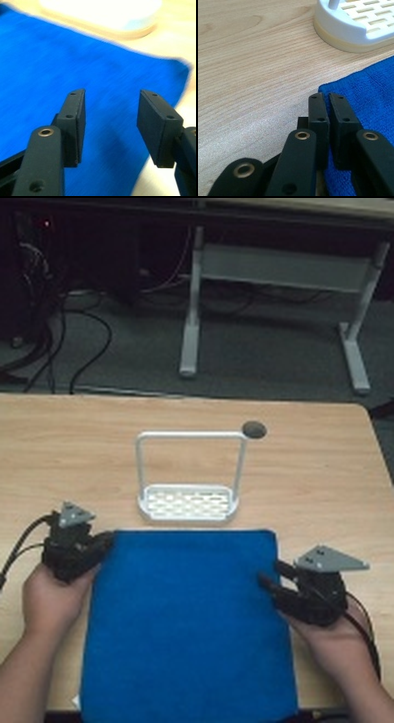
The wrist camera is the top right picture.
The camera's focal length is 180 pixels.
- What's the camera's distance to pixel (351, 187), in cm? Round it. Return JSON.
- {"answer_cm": 8}
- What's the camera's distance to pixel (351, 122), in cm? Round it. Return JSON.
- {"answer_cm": 7}
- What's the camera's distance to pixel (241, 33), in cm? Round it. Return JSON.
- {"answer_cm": 15}
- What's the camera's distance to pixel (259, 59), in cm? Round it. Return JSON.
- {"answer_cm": 13}
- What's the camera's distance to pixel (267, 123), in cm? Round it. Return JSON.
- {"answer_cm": 11}
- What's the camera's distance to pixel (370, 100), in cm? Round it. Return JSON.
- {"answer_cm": 11}
